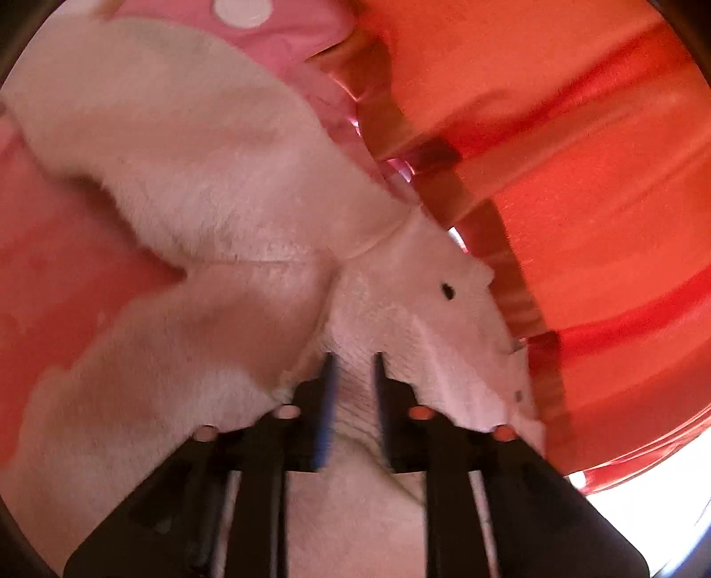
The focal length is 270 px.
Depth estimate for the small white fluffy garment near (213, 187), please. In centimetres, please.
13.3 centimetres.
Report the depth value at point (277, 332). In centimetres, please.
13.3 centimetres.
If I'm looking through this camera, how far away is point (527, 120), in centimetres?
17.6 centimetres.
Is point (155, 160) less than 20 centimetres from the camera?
Yes.
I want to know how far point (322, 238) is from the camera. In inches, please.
7.1 inches.
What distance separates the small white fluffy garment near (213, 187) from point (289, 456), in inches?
5.5 inches.
